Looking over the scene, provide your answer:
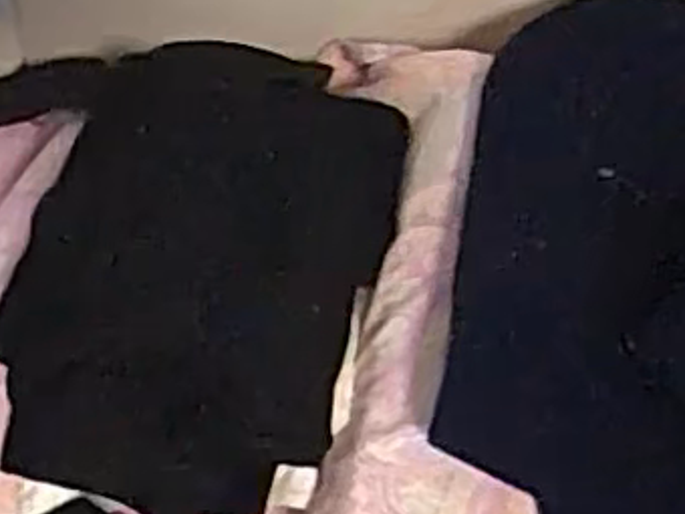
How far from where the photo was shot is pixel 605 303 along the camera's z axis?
507mm

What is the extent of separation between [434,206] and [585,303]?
7.9 centimetres

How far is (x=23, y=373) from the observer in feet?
1.780

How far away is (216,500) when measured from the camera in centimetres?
54.5

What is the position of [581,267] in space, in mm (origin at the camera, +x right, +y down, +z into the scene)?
(98, 4, 515)

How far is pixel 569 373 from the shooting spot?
1.633 feet

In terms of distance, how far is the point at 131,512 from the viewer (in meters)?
0.543

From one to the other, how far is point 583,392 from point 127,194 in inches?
8.95

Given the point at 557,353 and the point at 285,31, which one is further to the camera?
the point at 285,31

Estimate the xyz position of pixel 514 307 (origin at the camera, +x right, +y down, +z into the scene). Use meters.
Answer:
(0.071, 0.021, 0.515)

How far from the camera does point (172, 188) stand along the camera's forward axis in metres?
0.574

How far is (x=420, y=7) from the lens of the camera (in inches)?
25.30

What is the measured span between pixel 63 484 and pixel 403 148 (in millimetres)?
220

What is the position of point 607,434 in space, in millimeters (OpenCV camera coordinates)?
(103, 69, 490)

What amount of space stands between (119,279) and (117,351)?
0.111ft

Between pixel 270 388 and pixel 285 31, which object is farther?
pixel 285 31

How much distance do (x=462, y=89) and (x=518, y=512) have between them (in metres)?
0.193

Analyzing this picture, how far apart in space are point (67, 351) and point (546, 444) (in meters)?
0.215

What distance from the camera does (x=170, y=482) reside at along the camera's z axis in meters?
0.545

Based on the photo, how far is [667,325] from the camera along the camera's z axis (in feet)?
1.633

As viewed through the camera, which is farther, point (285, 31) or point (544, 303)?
point (285, 31)
